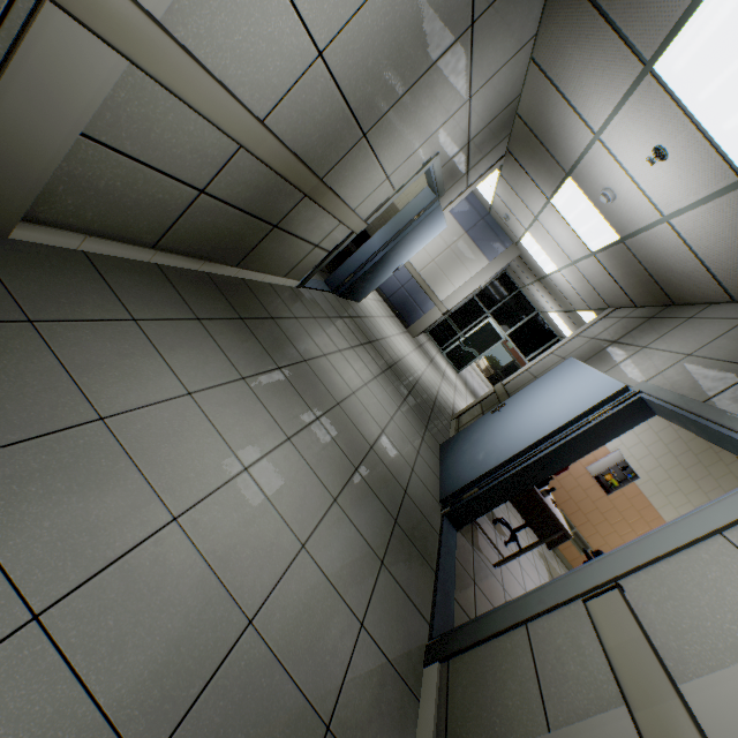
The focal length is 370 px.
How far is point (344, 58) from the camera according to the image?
82.3 inches

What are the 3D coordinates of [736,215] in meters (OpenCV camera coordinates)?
(2.69, -1.13, 2.70)

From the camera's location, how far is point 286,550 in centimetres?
182

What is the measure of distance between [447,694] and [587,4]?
437cm

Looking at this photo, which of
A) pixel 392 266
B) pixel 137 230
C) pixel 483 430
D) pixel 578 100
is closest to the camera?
pixel 137 230

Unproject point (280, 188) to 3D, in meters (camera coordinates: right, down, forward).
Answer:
(-0.65, -1.33, 2.72)

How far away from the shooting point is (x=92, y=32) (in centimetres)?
124

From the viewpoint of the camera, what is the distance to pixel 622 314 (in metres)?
5.54

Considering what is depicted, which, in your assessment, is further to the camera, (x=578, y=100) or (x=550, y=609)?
(x=578, y=100)

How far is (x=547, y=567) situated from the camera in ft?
18.7

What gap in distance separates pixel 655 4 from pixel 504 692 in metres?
3.79

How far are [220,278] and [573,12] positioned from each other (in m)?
3.35

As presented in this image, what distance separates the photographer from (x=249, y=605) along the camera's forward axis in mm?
1485

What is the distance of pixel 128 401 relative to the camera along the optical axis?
1637mm

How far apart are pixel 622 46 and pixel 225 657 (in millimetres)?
4159

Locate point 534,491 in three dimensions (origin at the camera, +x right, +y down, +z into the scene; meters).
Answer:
(1.64, 1.22, 3.67)

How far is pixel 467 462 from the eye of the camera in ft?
13.3

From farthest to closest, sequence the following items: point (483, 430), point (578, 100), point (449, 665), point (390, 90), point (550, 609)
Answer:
point (483, 430) → point (578, 100) → point (390, 90) → point (449, 665) → point (550, 609)

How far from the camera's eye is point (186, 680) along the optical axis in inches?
45.8

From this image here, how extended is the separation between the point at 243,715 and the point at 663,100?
13.5 feet

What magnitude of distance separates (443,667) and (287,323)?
2.89 metres

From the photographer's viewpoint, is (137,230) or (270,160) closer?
(137,230)

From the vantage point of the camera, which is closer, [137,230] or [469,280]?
[137,230]
